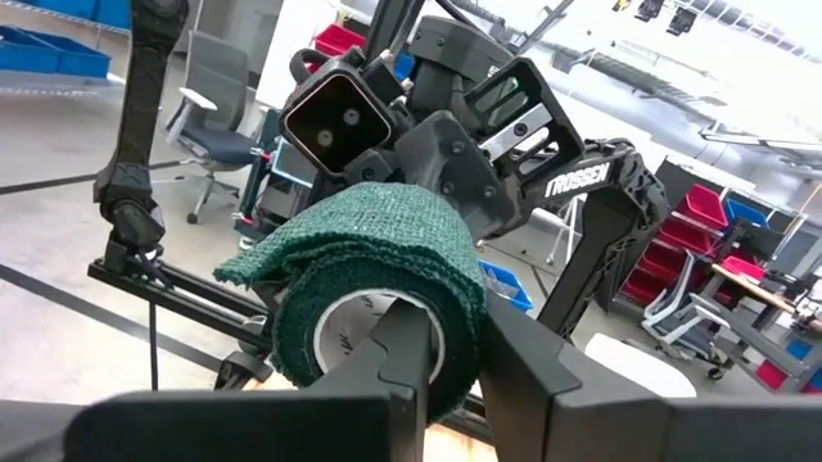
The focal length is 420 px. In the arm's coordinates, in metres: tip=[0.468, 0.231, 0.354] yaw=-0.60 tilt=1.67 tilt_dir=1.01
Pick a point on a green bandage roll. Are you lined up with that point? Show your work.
Green bandage roll: pixel (374, 275)
Going straight down, the gripper lands at: (452, 303)
Error right in the picture ≈ -0.022 m
Error up in the picture ≈ -0.016 m, ignoring height (the point only appears above the landing spot because of the viewpoint)
Picture right, in the arm's axes = (cos(yaw), sin(yaw)) = (cos(-0.60), sin(-0.60)) = (0.825, -0.565)
Picture up, in the arm's axes = (-sin(yaw), cos(yaw)) = (0.565, 0.825)
Move = error right × picture right + error up × picture up = -0.022 × (0.825, -0.565) + (-0.016) × (0.565, 0.825) = (-0.027, -0.001) m
New position = tip + move = (0.468, 0.231) + (-0.027, -0.001) = (0.441, 0.230) m
Distance to move = √((-0.027)² + (-0.001)²) = 0.027 m
Lined up (within 0.02 m)? 0.027 ≥ 0.02, so no
